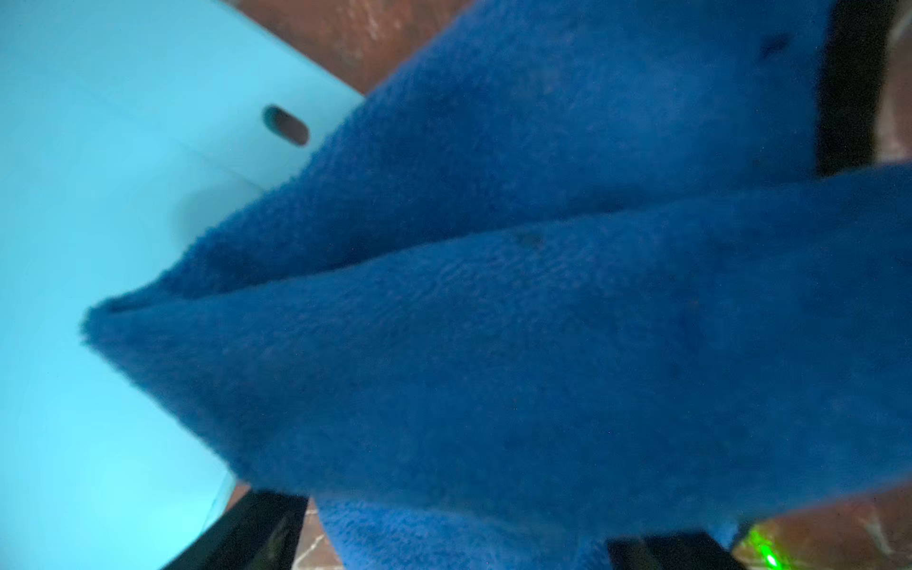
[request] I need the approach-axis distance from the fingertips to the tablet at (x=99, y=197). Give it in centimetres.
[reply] 0.6
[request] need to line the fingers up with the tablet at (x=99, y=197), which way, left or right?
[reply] left
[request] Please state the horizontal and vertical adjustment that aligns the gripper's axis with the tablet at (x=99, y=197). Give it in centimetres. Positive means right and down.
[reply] (-7.6, -7.2)
